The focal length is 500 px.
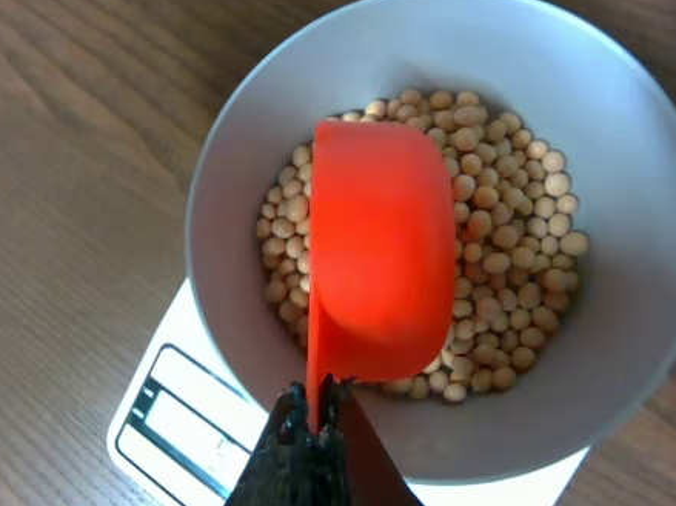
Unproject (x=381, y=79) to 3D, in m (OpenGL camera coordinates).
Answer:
(0.013, 0.052, -0.151)

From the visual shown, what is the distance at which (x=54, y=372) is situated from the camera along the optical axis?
22.8 centimetres

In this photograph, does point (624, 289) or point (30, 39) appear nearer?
point (624, 289)

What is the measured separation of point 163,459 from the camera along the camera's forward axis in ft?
0.64

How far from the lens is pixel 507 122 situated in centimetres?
15.2

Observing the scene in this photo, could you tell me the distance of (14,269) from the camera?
0.780 ft

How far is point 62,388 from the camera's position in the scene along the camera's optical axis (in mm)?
226

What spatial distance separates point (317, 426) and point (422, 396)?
0.257 feet

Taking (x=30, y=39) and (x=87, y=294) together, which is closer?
(x=87, y=294)

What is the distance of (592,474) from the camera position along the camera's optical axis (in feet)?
0.60

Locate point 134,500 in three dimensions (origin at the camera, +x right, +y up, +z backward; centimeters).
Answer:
(-9.0, -11.0, -21.4)

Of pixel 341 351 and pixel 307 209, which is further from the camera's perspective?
pixel 307 209

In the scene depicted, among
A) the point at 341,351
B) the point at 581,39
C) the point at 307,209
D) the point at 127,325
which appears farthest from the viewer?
the point at 127,325

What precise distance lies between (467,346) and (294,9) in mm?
165

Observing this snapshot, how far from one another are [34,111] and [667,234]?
0.27 metres

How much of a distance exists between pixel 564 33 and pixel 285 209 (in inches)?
3.46

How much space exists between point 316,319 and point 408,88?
0.303 feet

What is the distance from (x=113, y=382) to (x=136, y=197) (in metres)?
0.09

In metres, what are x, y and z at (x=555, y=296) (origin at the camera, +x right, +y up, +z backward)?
(0.062, -0.012, -0.148)

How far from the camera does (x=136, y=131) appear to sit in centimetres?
23.2

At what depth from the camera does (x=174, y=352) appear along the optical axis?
0.639 ft

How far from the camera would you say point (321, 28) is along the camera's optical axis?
0.427 ft

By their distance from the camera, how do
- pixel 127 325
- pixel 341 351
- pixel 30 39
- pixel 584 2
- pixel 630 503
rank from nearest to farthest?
1. pixel 341 351
2. pixel 630 503
3. pixel 584 2
4. pixel 127 325
5. pixel 30 39
